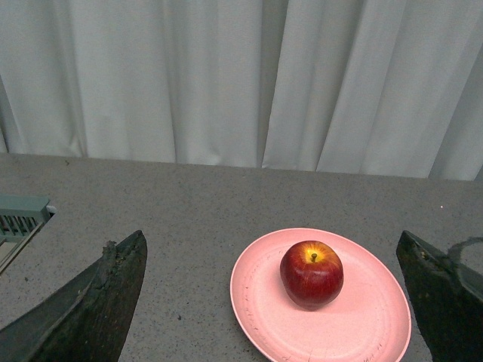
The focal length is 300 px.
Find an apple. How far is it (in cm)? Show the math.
Pixel: (312, 275)
Edge pixels: (297, 243), (327, 303)
Size in pixels = √((327 - 297)² + (303 - 243)²) = 67 px
Actual size ≈ 7.9 cm
Depth = focal length · actual size / size in pixels = 300 · 7.9 / 67 = 35.4 cm
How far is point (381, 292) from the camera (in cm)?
40.5
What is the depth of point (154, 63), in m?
0.580
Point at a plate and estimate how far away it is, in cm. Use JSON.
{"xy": [362, 317], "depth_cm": 38.2}
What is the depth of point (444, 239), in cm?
53.3
